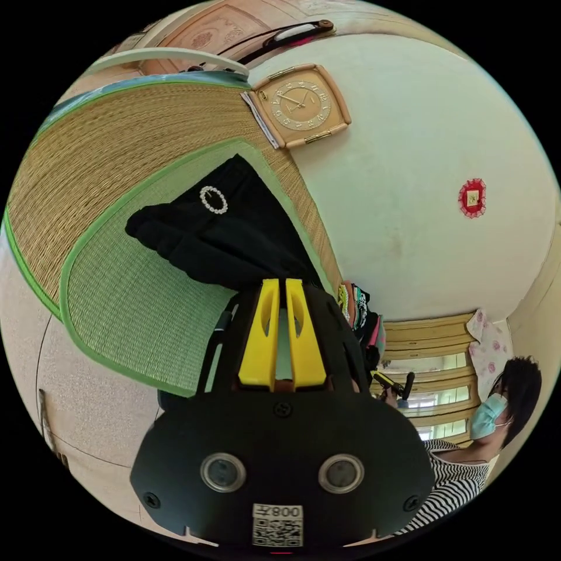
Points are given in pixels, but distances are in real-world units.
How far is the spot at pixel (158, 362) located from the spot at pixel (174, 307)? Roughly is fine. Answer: ~12 cm
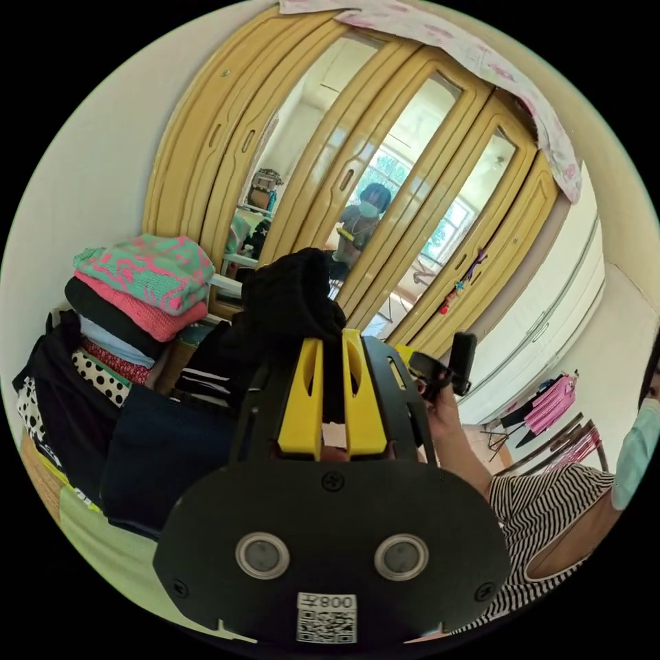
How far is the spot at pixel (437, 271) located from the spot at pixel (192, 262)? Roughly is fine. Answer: ~131 cm
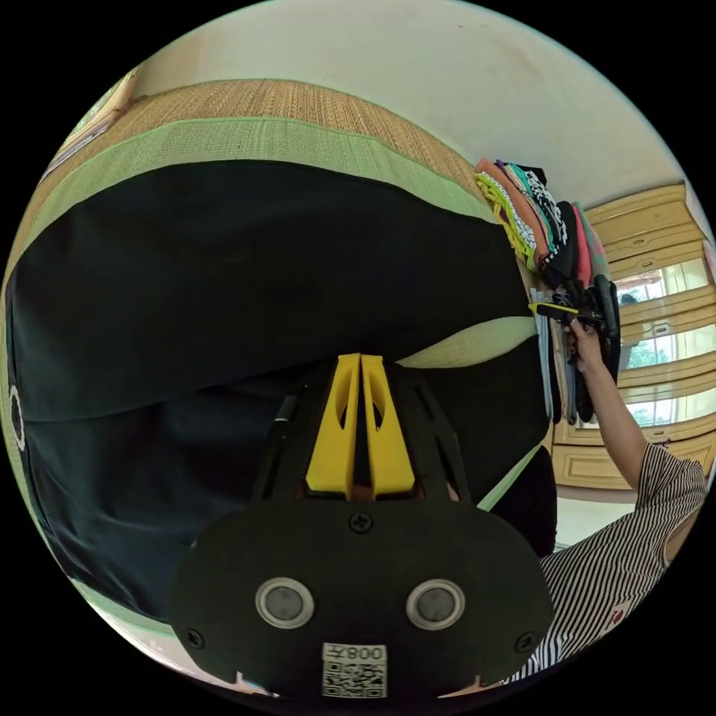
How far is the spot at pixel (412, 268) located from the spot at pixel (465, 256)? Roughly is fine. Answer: ~19 cm
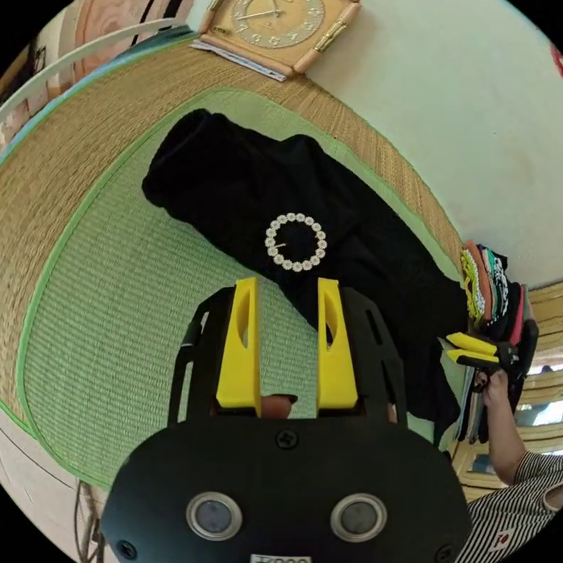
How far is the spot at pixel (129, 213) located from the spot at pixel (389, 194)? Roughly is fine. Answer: ~70 cm
